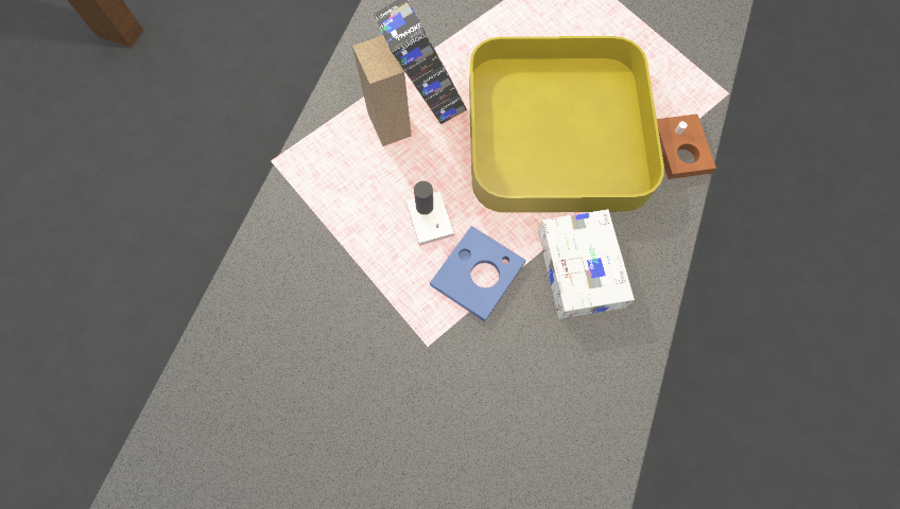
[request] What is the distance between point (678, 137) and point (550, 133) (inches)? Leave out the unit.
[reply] 8.0
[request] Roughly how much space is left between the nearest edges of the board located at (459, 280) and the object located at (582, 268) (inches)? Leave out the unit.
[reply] 1.2
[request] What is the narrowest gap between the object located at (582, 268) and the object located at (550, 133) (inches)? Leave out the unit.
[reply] 0.6
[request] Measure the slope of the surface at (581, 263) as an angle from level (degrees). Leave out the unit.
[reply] 0
